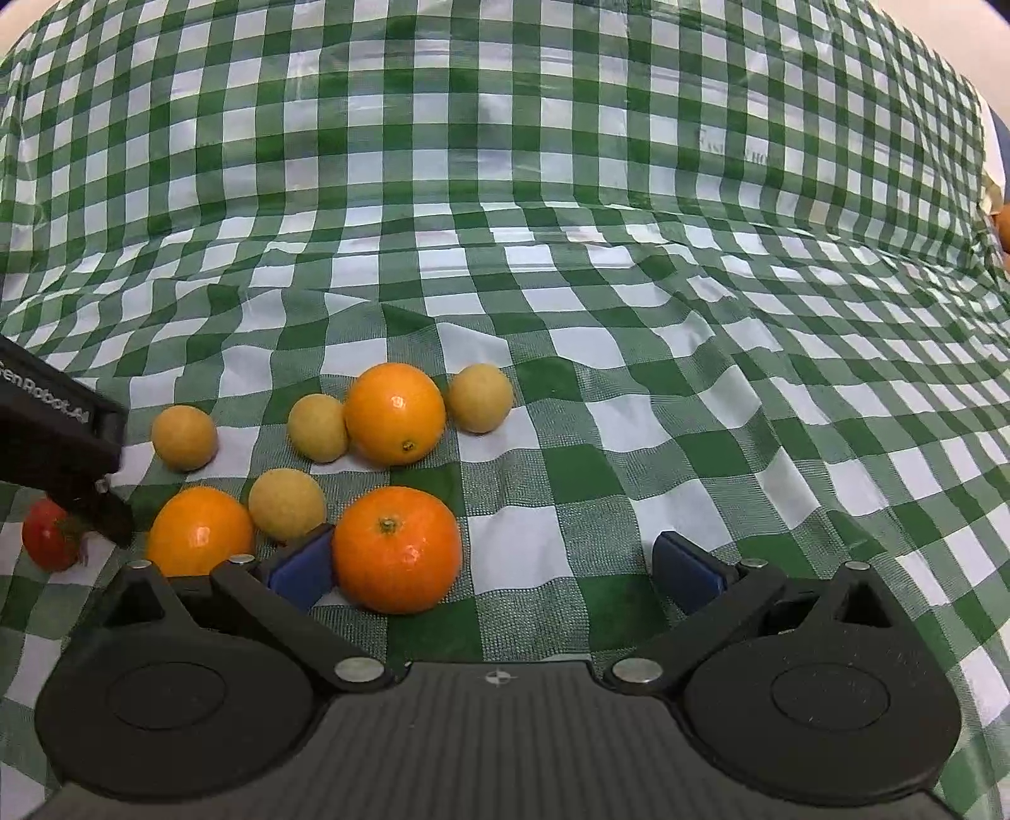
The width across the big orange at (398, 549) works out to 36 millimetres.
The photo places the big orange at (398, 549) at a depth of 119 millimetres.
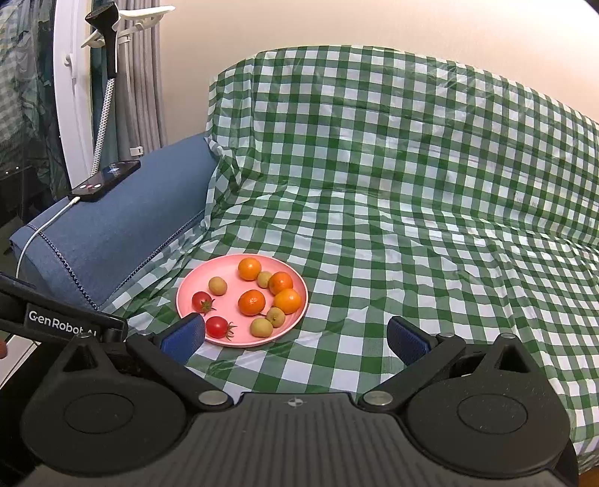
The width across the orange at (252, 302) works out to 40 millimetres.
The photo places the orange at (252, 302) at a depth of 386 millimetres.
